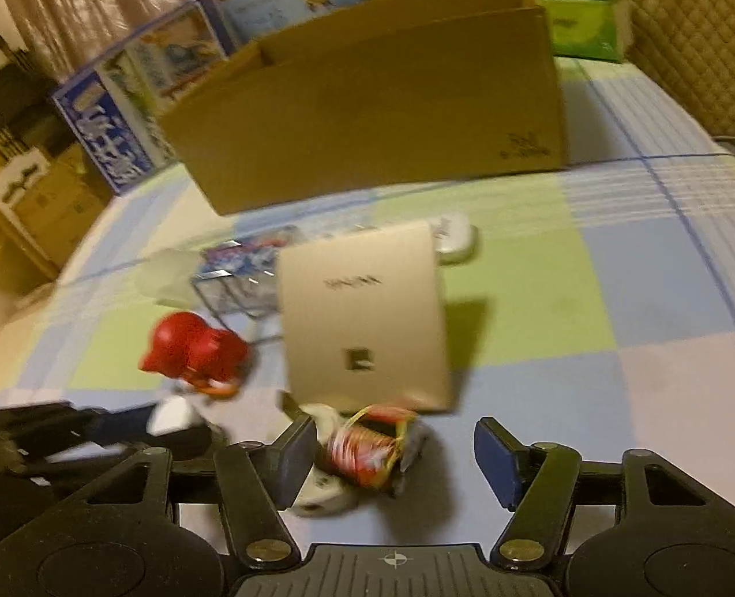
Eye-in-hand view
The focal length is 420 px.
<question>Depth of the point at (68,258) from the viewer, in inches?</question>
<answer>Roughly 47.7 in.</answer>
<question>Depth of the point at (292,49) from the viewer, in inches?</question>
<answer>Roughly 18.1 in.</answer>
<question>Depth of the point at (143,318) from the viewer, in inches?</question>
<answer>Roughly 13.9 in.</answer>
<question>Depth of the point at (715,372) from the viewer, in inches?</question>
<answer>Roughly 6.0 in.</answer>
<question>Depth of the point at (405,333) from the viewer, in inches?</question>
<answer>Roughly 7.8 in.</answer>
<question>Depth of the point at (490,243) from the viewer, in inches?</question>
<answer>Roughly 10.5 in.</answer>
